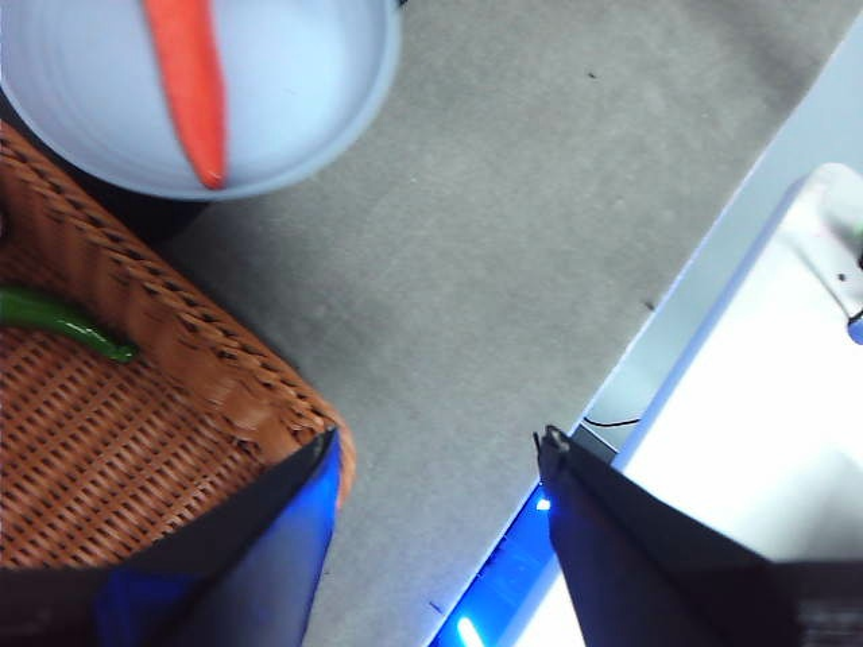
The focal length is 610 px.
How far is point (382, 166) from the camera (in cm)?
37.7
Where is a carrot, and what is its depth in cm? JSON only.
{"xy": [181, 23], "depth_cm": 34.3}
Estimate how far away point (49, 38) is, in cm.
34.1
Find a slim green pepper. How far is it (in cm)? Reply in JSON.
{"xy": [24, 309], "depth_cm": 29.5}
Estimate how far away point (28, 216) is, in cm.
29.6
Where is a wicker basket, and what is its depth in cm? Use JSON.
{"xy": [117, 452], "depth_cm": 31.1}
